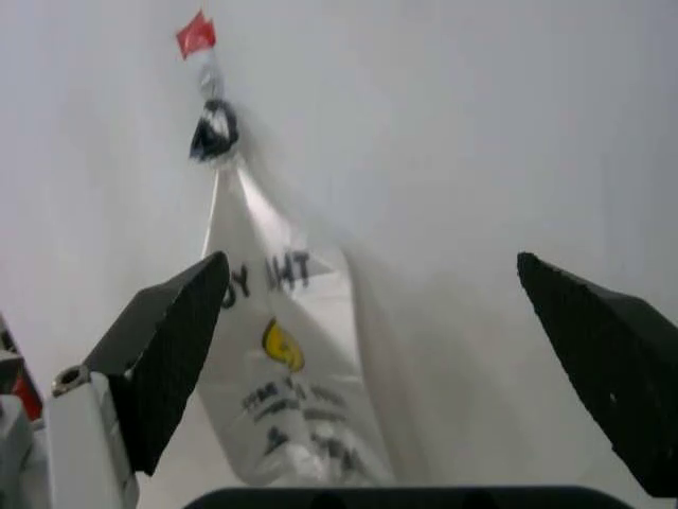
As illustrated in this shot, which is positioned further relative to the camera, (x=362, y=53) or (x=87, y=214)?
(x=87, y=214)

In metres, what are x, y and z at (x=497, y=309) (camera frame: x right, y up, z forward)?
(0.182, -0.044, 0.385)

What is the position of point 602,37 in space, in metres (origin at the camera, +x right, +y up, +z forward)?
(0.231, 0.142, 0.294)

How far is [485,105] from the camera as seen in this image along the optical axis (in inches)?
13.36

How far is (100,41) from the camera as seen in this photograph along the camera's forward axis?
1.633 ft

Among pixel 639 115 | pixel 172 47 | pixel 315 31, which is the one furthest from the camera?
pixel 172 47

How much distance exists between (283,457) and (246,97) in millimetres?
416

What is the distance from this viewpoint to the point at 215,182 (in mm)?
464

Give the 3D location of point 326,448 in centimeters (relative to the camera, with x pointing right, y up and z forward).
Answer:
(-1.2, -20.1, 48.0)

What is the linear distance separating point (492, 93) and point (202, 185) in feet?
1.253

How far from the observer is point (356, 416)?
40.7cm

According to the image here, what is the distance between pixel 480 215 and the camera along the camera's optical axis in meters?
0.367

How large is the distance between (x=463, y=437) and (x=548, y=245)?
0.212 metres

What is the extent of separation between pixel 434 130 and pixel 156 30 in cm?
38.1

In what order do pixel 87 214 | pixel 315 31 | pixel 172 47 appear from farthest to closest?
pixel 87 214
pixel 172 47
pixel 315 31

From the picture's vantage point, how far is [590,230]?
33.4 centimetres

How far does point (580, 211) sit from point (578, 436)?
0.652ft

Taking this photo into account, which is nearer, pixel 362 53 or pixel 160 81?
pixel 362 53

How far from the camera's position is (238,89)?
0.434m

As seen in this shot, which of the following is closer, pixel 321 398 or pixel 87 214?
pixel 321 398

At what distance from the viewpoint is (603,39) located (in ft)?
0.967

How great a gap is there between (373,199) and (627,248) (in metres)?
0.253

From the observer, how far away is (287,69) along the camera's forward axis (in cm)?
40.4
